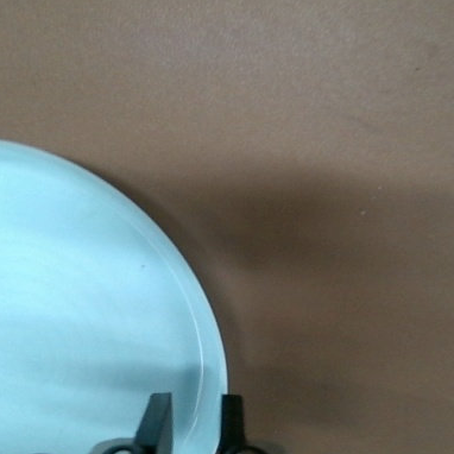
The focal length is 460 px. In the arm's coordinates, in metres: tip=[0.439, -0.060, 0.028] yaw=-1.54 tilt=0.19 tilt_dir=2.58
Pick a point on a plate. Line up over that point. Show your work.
Plate: pixel (12, 327)
Where the gripper would land: (203, 404)
Gap right in the picture ≈ -0.079 m
Gap up in the picture ≈ 0.025 m
Picture right, in the arm's axes = (cos(yaw), sin(yaw)) = (cos(-1.54), sin(-1.54)) = (0.031, -1.000)
Picture up, in the arm's axes = (-sin(yaw), cos(yaw)) = (1.000, 0.031)
Move = gap right × picture right + gap up × picture up = -0.079 × (0.031, -1.000) + 0.025 × (1.000, 0.031) = (0.023, 0.080) m
Target = tip + move = (0.439, -0.060) + (0.023, 0.080) = (0.462, 0.020) m
Length of the move = √(0.023² + 0.080²) = 0.083 m
Lined up before the move (within 0.02 m)? 0.083 ≥ 0.02, so no
